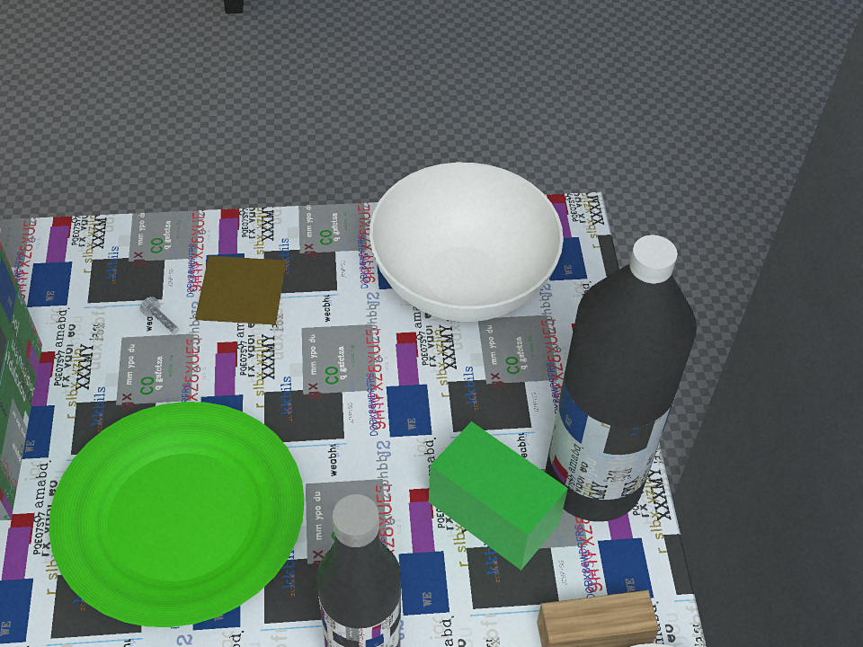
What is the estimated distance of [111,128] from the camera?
243.5cm

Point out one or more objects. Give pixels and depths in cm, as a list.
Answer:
- block [496, 494]: 97.9 cm
- plate [176, 514]: 102.8 cm

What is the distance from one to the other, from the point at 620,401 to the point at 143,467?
1.425 ft

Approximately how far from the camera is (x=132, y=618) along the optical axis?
3.139 ft

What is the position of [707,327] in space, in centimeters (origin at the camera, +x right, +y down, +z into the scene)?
(50.2, 0.7, 216.9)

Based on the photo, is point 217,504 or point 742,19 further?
point 742,19

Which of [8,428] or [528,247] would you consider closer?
[8,428]

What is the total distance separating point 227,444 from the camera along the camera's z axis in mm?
1065

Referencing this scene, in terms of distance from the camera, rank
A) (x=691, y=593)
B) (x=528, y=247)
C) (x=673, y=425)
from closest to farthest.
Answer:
(x=691, y=593) → (x=528, y=247) → (x=673, y=425)

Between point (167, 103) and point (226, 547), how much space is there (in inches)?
64.99

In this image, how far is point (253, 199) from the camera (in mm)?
2329

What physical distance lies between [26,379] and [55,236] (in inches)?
7.70

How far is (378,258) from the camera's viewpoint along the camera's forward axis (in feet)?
3.672

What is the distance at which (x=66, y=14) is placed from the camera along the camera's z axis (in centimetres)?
264.4

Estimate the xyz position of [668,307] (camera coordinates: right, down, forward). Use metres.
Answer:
(0.166, -0.011, 0.836)

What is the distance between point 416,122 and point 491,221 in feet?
4.237

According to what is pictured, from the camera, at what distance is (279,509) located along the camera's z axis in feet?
3.360

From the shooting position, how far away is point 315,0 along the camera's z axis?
269.5 cm
